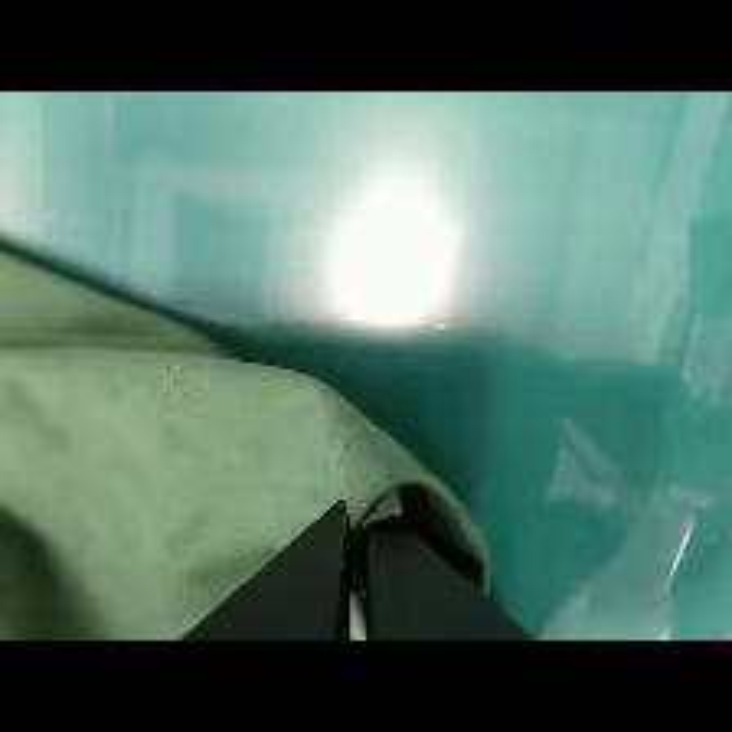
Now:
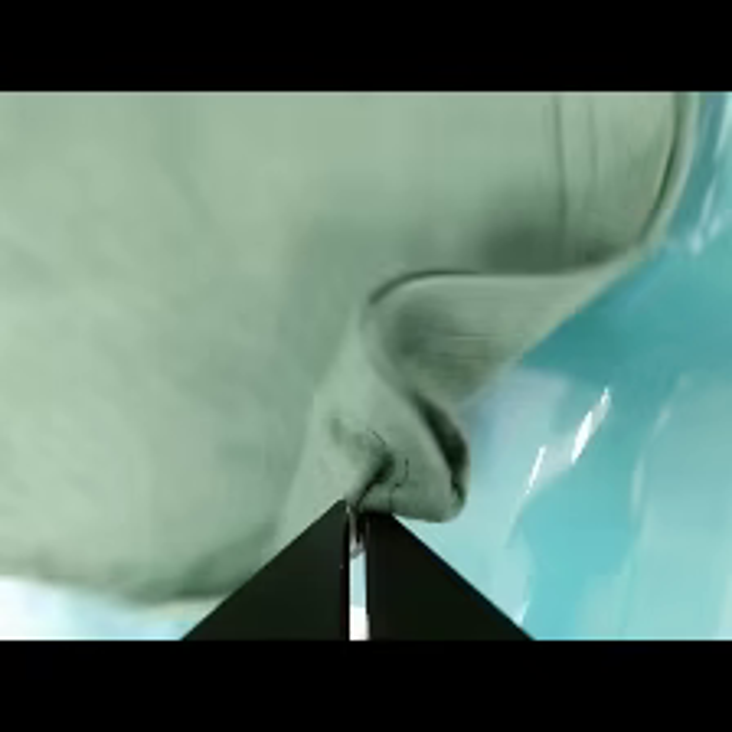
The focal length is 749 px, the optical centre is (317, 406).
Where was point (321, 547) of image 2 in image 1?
on the gripper
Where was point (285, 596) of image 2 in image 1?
on the gripper
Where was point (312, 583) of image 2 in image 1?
on the gripper
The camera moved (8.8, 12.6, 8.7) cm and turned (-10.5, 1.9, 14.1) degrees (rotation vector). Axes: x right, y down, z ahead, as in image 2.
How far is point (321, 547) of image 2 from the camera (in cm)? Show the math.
Same point in image 1: it moves with the camera, so can't triangulate
Depth: about 13.8 cm
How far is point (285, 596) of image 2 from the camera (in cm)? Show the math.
Same point in image 1: it moves with the camera, so can't triangulate
Depth: about 11.8 cm
